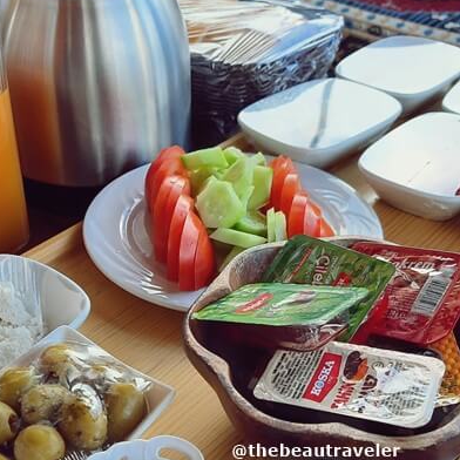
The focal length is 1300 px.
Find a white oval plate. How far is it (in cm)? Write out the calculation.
Position in the image: (133, 237)
Endpoints: (86, 247), (367, 204)
Apparent size = √((367 - 86)² + (247 - 204)²) = 284 px
True size ≈ 15.7 cm
Depth = focal length · true size / apparent size = 1300 · 15.7 / 284 = 71.9 cm
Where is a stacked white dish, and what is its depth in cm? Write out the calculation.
Position in the image: (319, 120)
Endpoints: (242, 128), (400, 110)
Apparent size = √((400 - 242)² + (128 - 110)²) = 159 px
True size ≈ 10.1 cm
Depth = focal length · true size / apparent size = 1300 · 10.1 / 159 = 82.6 cm
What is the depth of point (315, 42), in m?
0.872
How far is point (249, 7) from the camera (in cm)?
91.0
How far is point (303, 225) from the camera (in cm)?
68.6
